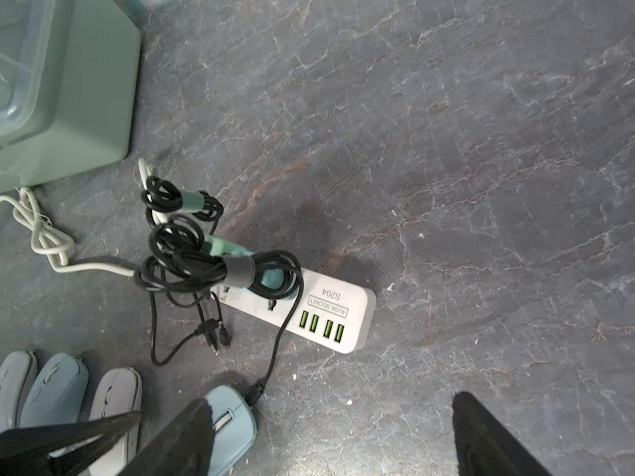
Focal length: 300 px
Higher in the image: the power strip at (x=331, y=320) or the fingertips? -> The power strip at (x=331, y=320) is higher in the image.
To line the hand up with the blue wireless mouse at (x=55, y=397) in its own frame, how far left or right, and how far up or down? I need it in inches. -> The gripper should go 12.1 in to the left and 7.5 in down.
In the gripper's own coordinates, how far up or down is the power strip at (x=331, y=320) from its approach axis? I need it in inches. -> The gripper's vertical error to the power strip at (x=331, y=320), expressed in its own frame, is 2.3 in down.
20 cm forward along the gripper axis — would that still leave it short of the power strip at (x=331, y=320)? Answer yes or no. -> no
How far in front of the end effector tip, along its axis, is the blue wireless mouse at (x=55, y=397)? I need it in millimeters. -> Roughly 164 mm.
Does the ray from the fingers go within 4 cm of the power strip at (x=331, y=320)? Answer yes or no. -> no
